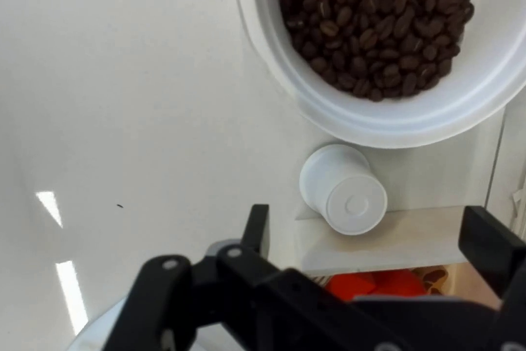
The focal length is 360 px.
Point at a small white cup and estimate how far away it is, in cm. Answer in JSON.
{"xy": [343, 190], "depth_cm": 19.7}
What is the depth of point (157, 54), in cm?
20.5
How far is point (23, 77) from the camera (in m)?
0.202
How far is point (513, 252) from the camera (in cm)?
12.3
